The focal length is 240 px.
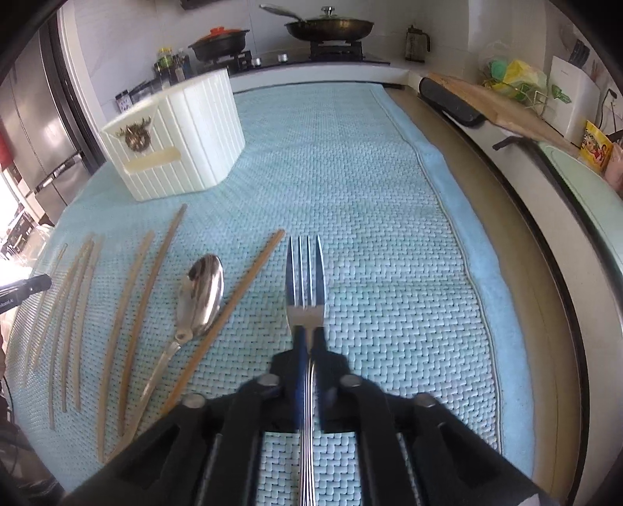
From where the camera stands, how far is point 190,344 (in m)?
0.151

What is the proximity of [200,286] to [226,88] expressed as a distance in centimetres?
24.4

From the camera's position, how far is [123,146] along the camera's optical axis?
0.186 meters

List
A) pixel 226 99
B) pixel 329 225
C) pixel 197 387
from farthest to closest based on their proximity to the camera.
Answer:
pixel 226 99, pixel 329 225, pixel 197 387

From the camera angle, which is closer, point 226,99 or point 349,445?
point 349,445

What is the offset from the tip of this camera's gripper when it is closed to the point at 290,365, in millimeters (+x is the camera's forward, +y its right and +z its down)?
(-42, -8, 1)

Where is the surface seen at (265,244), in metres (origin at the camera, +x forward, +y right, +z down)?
(0.194, -0.035, -0.020)

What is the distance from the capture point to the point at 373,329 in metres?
0.145

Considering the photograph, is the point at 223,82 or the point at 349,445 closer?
the point at 349,445

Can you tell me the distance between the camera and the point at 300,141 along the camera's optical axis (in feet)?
0.963

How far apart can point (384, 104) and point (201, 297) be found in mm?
480

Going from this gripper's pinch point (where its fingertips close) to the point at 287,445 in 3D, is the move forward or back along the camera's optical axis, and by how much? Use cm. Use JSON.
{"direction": "back", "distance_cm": 2.0}

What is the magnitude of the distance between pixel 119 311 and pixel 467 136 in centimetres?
53.0

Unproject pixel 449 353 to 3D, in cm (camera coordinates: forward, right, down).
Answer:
(12.8, 9.2, 5.4)

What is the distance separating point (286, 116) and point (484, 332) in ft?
1.385

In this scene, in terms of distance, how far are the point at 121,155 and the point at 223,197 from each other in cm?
15.1

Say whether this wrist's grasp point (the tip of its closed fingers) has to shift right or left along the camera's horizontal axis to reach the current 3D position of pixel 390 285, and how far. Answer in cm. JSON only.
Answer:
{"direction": "right", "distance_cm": 5.7}

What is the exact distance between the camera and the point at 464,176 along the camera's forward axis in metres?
0.231

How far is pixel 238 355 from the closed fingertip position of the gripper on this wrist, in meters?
0.052

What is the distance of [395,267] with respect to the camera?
0.556 feet

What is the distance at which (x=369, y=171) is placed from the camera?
0.240 m

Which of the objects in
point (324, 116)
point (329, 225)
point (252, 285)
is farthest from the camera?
point (324, 116)

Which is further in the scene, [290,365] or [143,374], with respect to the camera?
[143,374]

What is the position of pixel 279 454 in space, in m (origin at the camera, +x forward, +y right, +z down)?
(0.106, -0.016, 0.106)

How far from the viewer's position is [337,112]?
1.171 ft

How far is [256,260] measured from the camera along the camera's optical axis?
185 millimetres

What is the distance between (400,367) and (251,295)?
0.112m
